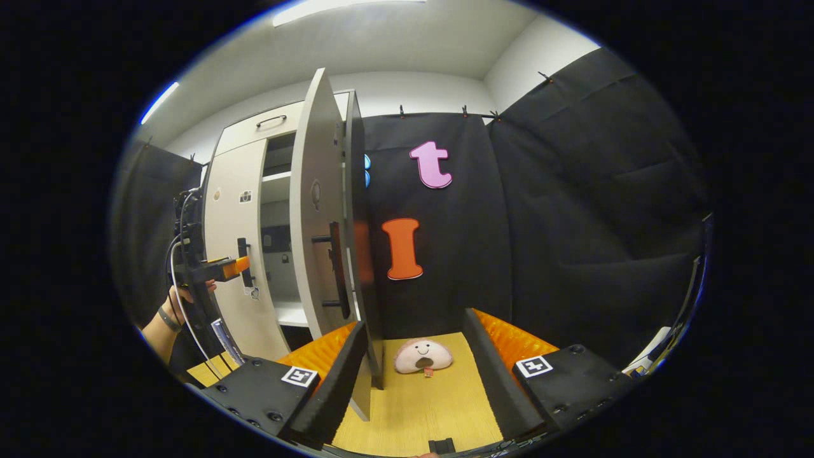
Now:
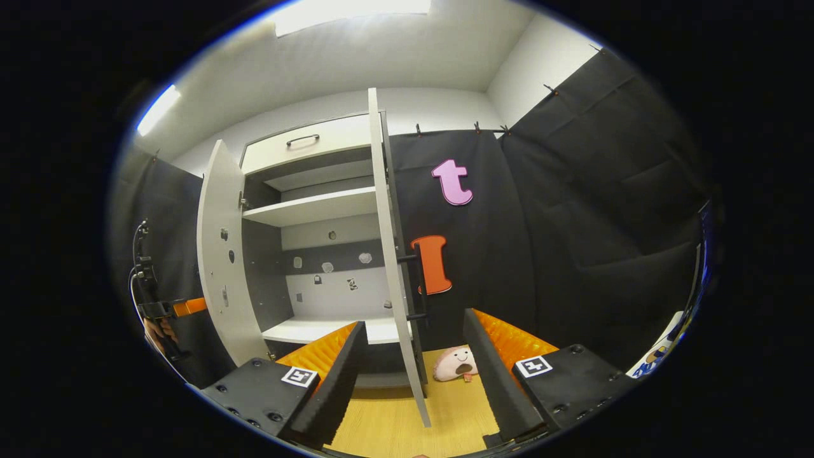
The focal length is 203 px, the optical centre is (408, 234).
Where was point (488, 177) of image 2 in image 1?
[471, 161]
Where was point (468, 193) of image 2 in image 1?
[447, 176]
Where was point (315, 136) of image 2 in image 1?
[283, 117]
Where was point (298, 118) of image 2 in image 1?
[289, 99]
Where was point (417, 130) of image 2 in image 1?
[400, 111]
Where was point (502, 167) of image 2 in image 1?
[486, 152]
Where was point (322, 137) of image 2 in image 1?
[289, 117]
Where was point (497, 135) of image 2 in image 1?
[486, 120]
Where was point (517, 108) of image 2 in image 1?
[511, 95]
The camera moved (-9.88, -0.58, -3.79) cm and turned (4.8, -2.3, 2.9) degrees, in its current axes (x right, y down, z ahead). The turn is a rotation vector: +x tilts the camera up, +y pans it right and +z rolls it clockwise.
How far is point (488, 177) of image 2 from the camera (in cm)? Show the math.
Match in image 1: (471, 161)
Lens distortion: too large to triangulate
Depth by eye ≈ 103.9 cm
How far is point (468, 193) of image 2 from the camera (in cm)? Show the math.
Match in image 1: (447, 176)
Lens distortion: too large to triangulate
Depth by eye ≈ 101.7 cm
